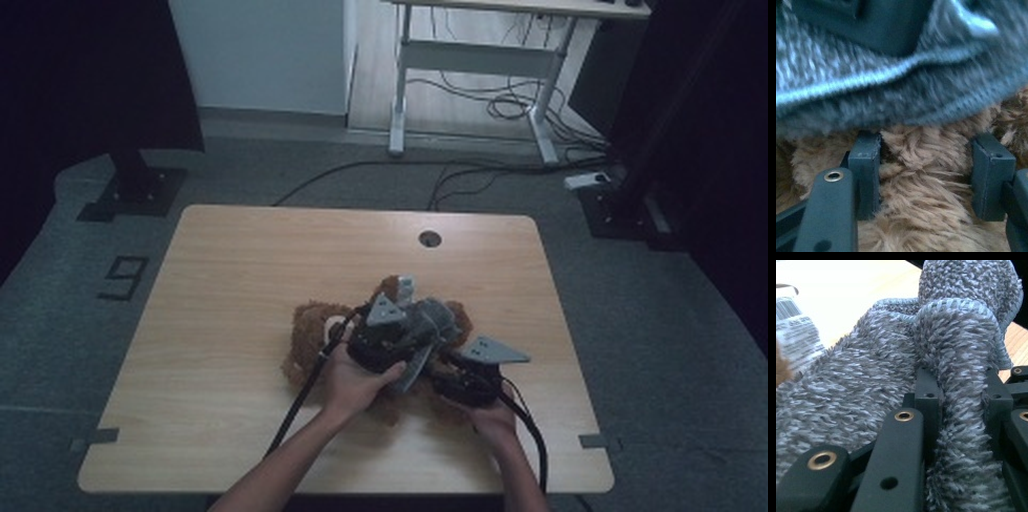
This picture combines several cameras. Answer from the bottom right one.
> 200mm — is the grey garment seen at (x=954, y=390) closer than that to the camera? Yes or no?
Yes.
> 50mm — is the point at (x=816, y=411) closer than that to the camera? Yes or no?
No.
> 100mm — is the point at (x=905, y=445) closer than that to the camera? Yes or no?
Yes.
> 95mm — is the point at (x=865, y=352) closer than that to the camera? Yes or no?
No.
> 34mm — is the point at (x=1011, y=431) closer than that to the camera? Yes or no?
No.
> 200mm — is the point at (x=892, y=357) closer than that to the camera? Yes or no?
Yes.
